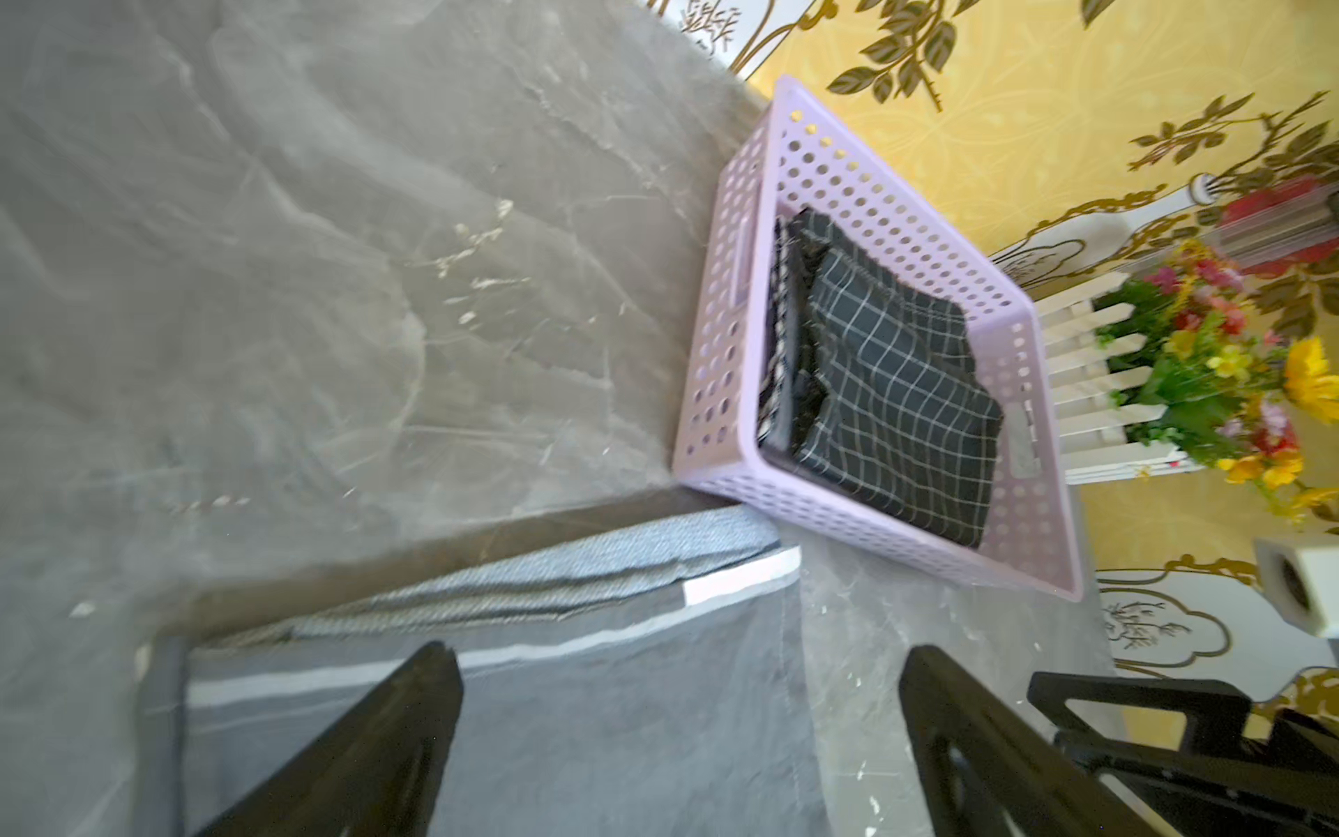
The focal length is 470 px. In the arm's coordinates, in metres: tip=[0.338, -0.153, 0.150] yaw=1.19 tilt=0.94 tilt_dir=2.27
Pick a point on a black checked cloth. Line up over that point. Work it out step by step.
Black checked cloth: at (895, 431)
Going straight down, the gripper lands at: (518, 623)
Offset right in the picture ≈ 0.254 m
Offset up in the picture ≈ 0.108 m
Picture right, in the arm's axes = (cos(yaw), sin(yaw)) = (cos(1.19), sin(1.19)) = (0.372, 0.928)
Picture up, in the arm's axes = (-sin(yaw), cos(yaw)) = (-0.928, 0.372)
Move = offset right × picture right + offset up × picture up = 0.254 × (0.372, 0.928) + 0.108 × (-0.928, 0.372) = (-0.006, 0.276) m
Target = tip + move = (0.338, -0.153) + (-0.006, 0.276) = (0.332, 0.123) m
Length of the move = √((-0.006)² + 0.276²) = 0.276 m
Lined up to begin with (within 0.02 m)? 0.276 ≥ 0.02, so no
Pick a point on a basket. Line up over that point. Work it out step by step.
Basket: at (802, 164)
Going straight down, the gripper lands at: (518, 623)
Offset right in the picture ≈ 0.175 m
Offset up in the picture ≈ 0.290 m
Picture right, in the arm's axes = (cos(yaw), sin(yaw)) = (cos(1.19), sin(1.19)) = (0.372, 0.928)
Picture up, in the arm's axes = (-sin(yaw), cos(yaw)) = (-0.928, 0.372)
Move = offset right × picture right + offset up × picture up = 0.175 × (0.372, 0.928) + 0.290 × (-0.928, 0.372) = (-0.204, 0.270) m
Target = tip + move = (0.338, -0.153) + (-0.204, 0.270) = (0.134, 0.117) m
Length of the move = √((-0.204)² + 0.270²) = 0.338 m
Lined up to begin with (within 0.02 m)? 0.338 ≥ 0.02, so no
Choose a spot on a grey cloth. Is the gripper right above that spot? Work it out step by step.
Grey cloth: at (634, 725)
Going straight down, the gripper lands at: (518, 623)
Offset right in the picture ≈ 0.060 m
Offset up in the picture ≈ -0.044 m
Picture right, in the arm's axes = (cos(yaw), sin(yaw)) = (cos(1.19), sin(1.19)) = (0.372, 0.928)
Picture up, in the arm's axes = (-sin(yaw), cos(yaw)) = (-0.928, 0.372)
Move = offset right × picture right + offset up × picture up = 0.060 × (0.372, 0.928) + (-0.044) × (-0.928, 0.372) = (0.063, 0.039) m
Target = tip + move = (0.338, -0.153) + (0.063, 0.039) = (0.401, -0.114) m
Length of the move = √(0.063² + 0.039²) = 0.074 m
Lined up (within 0.02 m)? 0.074 ≥ 0.02, so no
